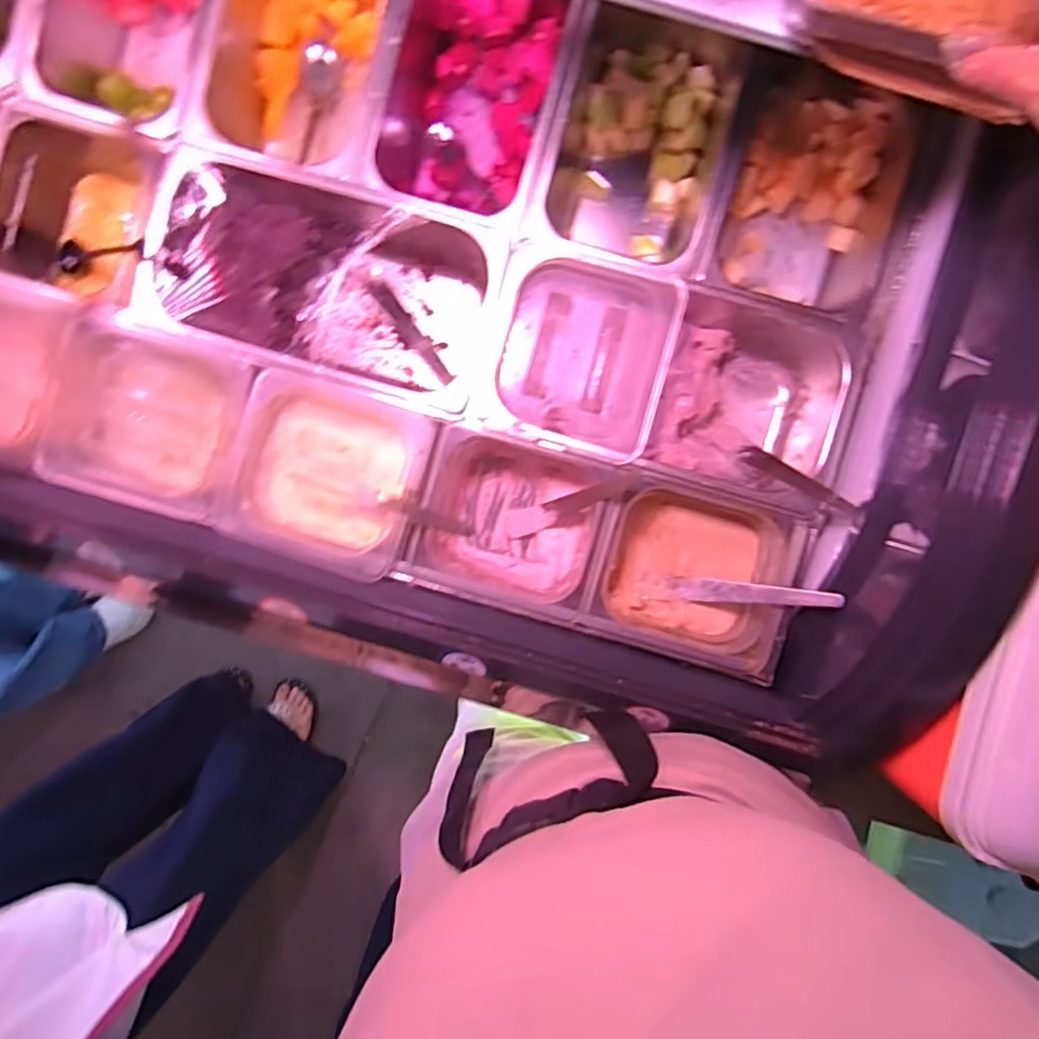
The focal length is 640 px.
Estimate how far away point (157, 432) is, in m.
0.586
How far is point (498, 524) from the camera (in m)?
0.583
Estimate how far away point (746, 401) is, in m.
0.567
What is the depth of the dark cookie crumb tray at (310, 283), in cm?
63.3
